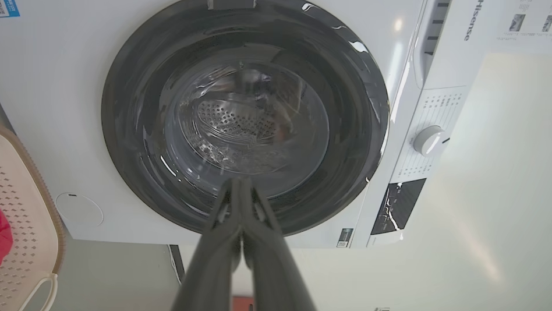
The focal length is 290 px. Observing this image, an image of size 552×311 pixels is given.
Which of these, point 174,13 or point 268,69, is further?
point 268,69

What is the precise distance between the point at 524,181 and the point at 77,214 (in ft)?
4.321

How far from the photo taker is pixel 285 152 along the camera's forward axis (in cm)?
56.3

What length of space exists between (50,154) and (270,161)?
440 millimetres

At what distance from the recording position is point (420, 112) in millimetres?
490

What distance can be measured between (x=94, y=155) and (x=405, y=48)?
56.9 cm

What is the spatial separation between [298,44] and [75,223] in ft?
2.129

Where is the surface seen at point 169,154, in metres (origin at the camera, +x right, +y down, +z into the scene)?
(-0.203, -0.001, 0.519)

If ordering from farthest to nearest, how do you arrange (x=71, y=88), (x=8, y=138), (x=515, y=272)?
(x=515, y=272), (x=71, y=88), (x=8, y=138)

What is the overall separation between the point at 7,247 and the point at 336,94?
22.84 inches

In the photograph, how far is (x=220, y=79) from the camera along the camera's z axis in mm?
460

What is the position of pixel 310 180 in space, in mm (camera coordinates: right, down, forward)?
(65, 50, 572)

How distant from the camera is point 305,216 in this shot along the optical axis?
0.595m

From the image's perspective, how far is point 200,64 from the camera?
1.388 ft

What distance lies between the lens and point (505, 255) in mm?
1219

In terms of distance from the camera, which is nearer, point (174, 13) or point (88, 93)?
point (174, 13)

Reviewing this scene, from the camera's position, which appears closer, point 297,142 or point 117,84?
point 117,84

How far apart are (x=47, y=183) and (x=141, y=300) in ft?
2.440

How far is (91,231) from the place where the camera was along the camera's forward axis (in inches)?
25.55

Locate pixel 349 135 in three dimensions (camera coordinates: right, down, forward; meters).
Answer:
(0.123, -0.033, 0.495)

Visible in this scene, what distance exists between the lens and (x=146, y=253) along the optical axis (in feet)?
3.711

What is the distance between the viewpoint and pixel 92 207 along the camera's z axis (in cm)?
60.0

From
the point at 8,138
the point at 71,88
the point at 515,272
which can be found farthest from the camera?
the point at 515,272
